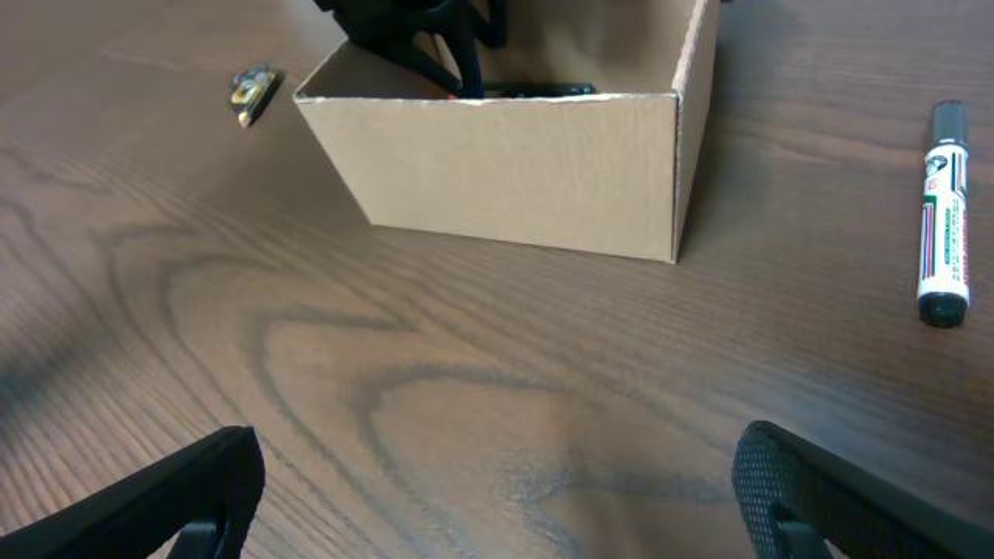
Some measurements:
the black marker depth (from camera)	22.2 cm
EE-frame vertical error the container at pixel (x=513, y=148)	up by 2.9 cm
lateral and vertical end effector move to the black marker	right by 19.8 cm, then up by 0.6 cm
side offset from the fingertips to the container	right by 0.9 cm
